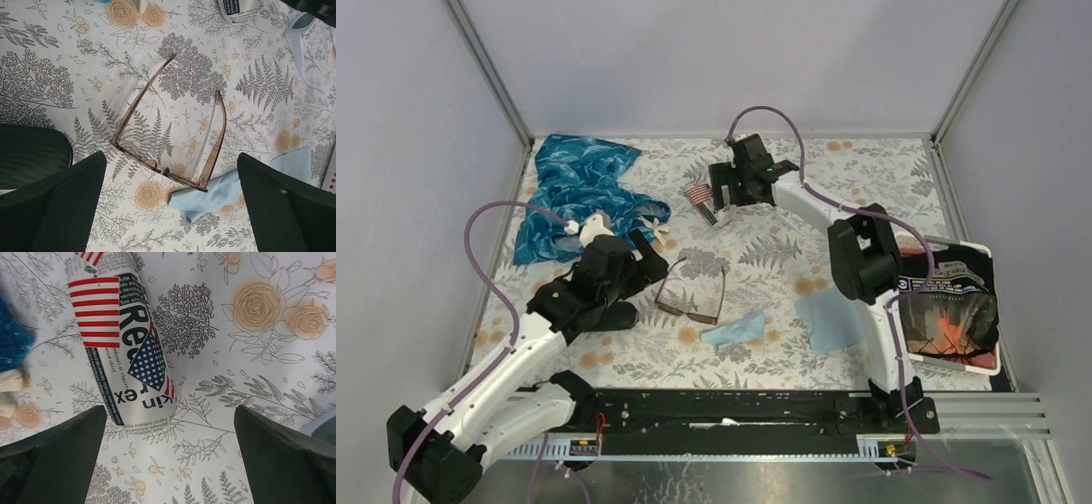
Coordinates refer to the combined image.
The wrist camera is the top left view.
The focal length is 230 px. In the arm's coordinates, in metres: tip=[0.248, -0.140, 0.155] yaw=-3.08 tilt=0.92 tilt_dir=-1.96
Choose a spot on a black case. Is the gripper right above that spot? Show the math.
Black case: at (4, 152)
Going straight down, the gripper lands at: (121, 138)
Gap right in the picture ≈ -0.108 m
Gap up in the picture ≈ -0.007 m
Picture right, in the arm's axes = (cos(yaw), sin(yaw)) = (cos(-3.08), sin(-3.08)) = (-0.998, -0.062)
Picture up, in the arm's axes = (-sin(yaw), cos(yaw)) = (0.062, -0.998)
Move = gap right × picture right + gap up × picture up = -0.108 × (-0.998, -0.062) + (-0.007) × (0.062, -0.998) = (0.107, 0.014) m
Goal = tip + move = (0.248, -0.140) + (0.107, 0.014) = (0.355, -0.126) m
Distance to move = √(0.107² + 0.014²) = 0.108 m
Lined up (within 0.02 m)? 0.108 ≥ 0.02, so no
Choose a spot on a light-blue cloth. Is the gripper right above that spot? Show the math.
Light-blue cloth: at (224, 191)
Going straight down, the gripper lands at: (121, 138)
Gap right in the picture ≈ 0.172 m
Gap up in the picture ≈ -0.099 m
Picture right, in the arm's axes = (cos(yaw), sin(yaw)) = (cos(-3.08), sin(-3.08)) = (-0.998, -0.062)
Picture up, in the arm's axes = (-sin(yaw), cos(yaw)) = (0.062, -0.998)
Move = gap right × picture right + gap up × picture up = 0.172 × (-0.998, -0.062) + (-0.099) × (0.062, -0.998) = (-0.178, 0.088) m
Goal = tip + move = (0.248, -0.140) + (-0.178, 0.088) = (0.070, -0.052) m
Distance to move = √((-0.178)² + 0.088²) = 0.199 m
Lined up (within 0.02 m)? 0.199 ≥ 0.02, so no
